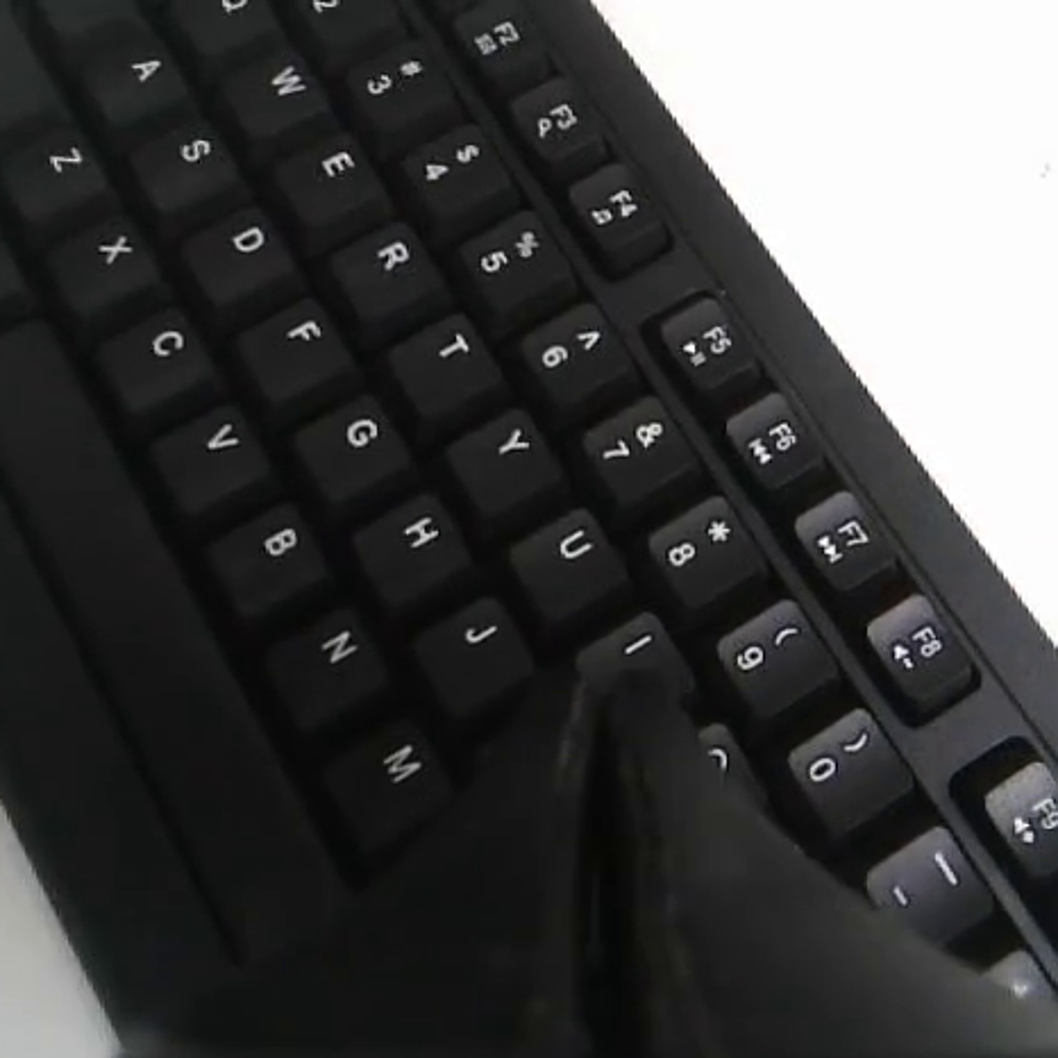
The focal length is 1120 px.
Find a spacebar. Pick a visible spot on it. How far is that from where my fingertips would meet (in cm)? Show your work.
Where the fingertips would meet: pixel (599, 814), depth ≈ 12.0 cm
Spacebar: pixel (230, 804), depth ≈ 15.8 cm
Ahead = object depth − fingertip depth = 15.8 − 12.0 = 3.8 cm
Right of the fingertips ≈ -5.1 cm
Down from the fingertips ≈ 0.9 cm
Distance = √(ahead² + right² + down²) = √(3.8² + (-5.1)² + 0.9²) = 6.4 cm
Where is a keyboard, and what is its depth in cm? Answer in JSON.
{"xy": [341, 375], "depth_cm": 17.5}
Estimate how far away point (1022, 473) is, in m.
0.202
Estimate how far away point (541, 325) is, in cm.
17.8
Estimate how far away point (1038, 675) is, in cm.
16.8
